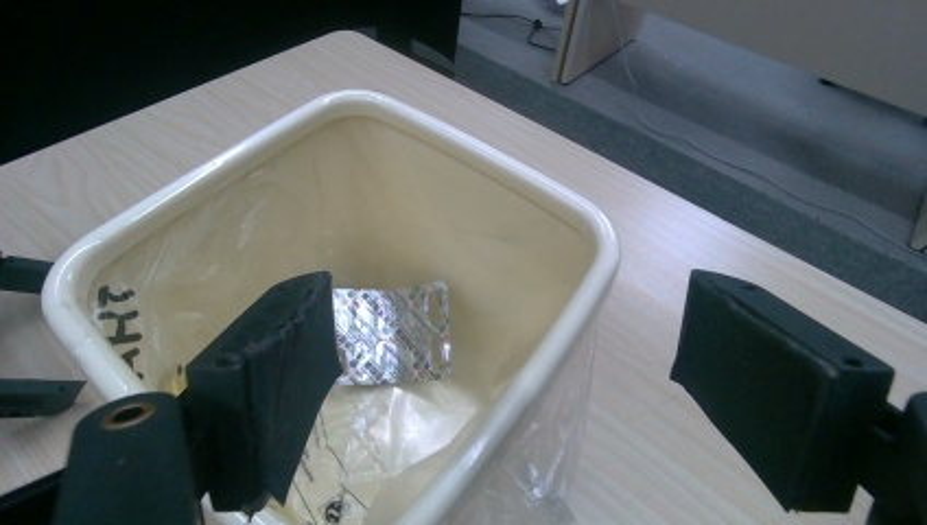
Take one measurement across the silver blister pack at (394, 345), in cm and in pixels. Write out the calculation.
Real size ~ 5.7 cm
Edge pixels: (390, 289), (398, 383)
Apparent size = sqrt((398 - 390)**2 + (383 - 289)**2) = 94 px
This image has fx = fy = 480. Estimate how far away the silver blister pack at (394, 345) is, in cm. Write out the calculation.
Depth = focal length * real size / apparent size = 480 * 5.7 / 94 = 29.1 cm
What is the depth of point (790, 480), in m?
0.069
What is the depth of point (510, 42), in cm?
184.5
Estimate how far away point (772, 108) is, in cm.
168.6
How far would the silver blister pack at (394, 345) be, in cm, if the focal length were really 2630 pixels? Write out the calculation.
Depth = focal length * real size / apparent size = 2630 * 5.7 / 94 = 159.5 cm
